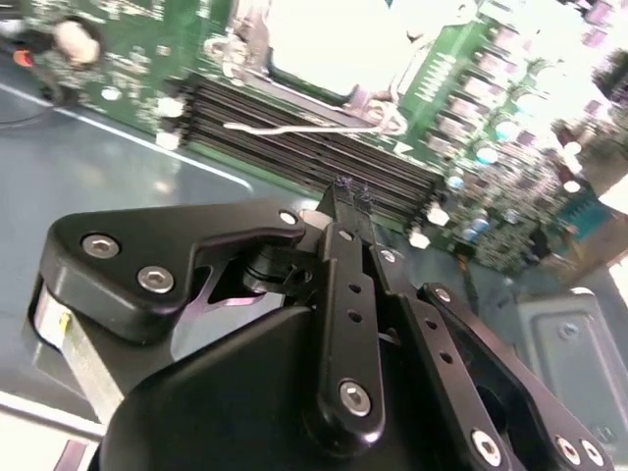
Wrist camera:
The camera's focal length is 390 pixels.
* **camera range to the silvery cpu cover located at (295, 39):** 167 mm
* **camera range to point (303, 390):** 67 mm
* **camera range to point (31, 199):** 173 mm
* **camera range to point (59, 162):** 192 mm
